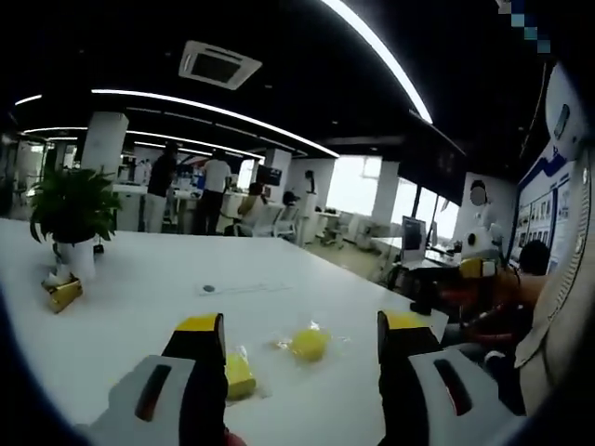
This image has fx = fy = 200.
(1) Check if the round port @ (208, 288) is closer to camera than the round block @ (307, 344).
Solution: no
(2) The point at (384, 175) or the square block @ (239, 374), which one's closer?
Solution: square block @ (239, 374)
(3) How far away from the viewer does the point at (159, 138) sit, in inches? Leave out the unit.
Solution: 178
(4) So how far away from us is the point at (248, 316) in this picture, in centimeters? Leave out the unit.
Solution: 47
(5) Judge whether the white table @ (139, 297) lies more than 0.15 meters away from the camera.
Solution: yes
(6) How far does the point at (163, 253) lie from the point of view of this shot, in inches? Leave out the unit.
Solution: 27
